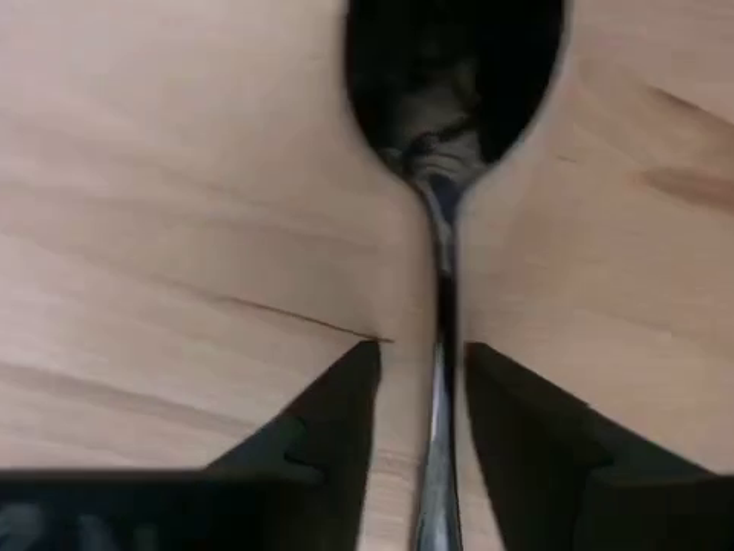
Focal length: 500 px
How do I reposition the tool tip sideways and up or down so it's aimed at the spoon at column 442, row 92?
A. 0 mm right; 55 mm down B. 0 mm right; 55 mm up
B
